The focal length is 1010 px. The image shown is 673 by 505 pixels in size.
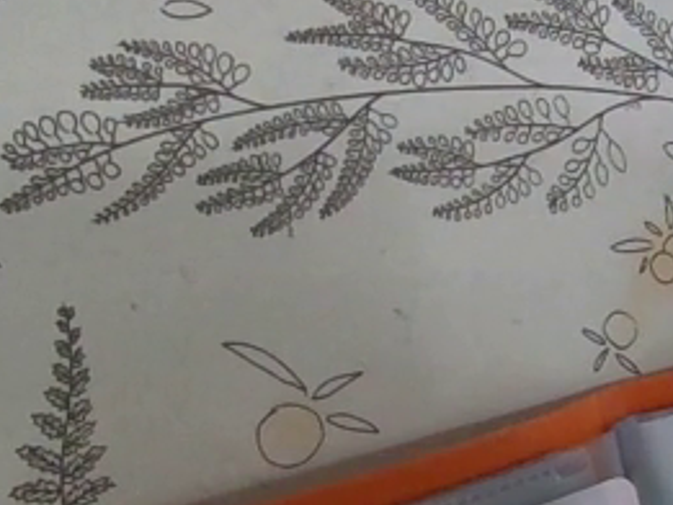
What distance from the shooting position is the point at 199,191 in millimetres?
124

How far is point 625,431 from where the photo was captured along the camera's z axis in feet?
0.441

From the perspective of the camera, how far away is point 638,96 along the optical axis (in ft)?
0.497

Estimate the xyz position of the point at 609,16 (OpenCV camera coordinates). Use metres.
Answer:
(0.042, -0.036, 0.151)

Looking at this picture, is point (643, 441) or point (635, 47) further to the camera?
point (635, 47)

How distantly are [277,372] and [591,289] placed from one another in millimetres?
49

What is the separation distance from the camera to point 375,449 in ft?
0.420

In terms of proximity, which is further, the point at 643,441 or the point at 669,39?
the point at 669,39

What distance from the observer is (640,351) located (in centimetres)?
14.6

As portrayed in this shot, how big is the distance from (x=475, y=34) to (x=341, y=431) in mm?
59

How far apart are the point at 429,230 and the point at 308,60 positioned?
2.8cm

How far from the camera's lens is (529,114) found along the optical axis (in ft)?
0.471

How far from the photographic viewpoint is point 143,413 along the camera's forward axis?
11.8 centimetres

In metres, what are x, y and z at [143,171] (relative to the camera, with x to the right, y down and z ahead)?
(-0.023, -0.010, 0.121)

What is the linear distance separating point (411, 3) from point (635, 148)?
41mm

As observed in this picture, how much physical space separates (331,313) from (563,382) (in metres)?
0.036

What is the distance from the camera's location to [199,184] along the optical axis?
0.124m

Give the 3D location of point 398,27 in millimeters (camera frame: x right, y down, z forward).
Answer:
(9, -31, 137)

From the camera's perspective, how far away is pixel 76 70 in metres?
0.120

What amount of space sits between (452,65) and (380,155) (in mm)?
18
